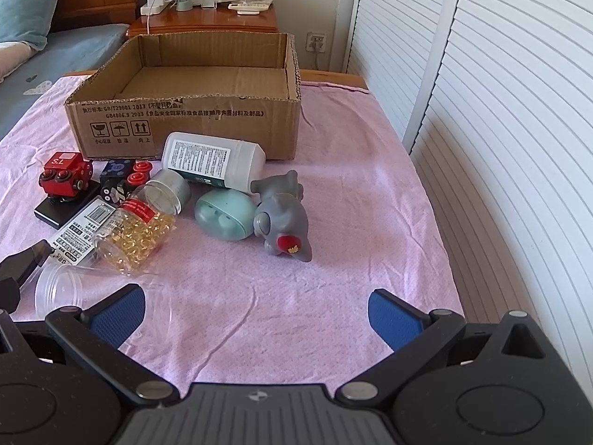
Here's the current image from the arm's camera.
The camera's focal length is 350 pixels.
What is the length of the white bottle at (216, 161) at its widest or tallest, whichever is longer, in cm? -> approximately 8.9 centimetres
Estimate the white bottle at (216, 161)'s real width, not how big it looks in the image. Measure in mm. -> approximately 41 millimetres
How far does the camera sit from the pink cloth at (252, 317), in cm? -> approximately 24.9 centimetres
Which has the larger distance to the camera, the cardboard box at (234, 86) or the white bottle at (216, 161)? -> the cardboard box
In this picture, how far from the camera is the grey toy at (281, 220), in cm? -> approximately 25.5 centimetres
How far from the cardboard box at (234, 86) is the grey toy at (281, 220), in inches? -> approximately 11.6 inches
